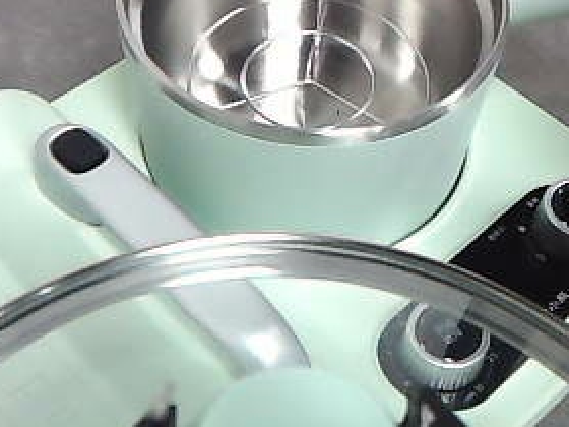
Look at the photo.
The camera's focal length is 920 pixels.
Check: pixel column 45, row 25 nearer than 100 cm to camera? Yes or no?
yes
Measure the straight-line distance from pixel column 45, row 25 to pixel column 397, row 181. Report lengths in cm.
28.6
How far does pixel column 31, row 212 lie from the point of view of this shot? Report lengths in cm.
36.7
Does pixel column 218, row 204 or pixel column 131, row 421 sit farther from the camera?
pixel column 218, row 204
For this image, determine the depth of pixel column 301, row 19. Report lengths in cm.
42.8
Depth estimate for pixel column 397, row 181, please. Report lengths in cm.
35.9
